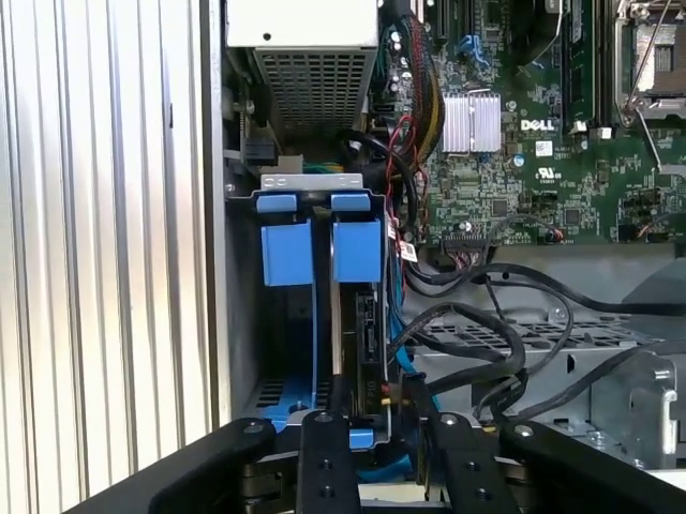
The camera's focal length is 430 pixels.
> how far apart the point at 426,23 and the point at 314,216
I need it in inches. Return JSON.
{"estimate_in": 8.3}
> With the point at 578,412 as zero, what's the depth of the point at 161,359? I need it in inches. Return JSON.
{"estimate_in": 3.1}
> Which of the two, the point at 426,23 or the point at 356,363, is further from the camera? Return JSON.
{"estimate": "point at 426,23"}
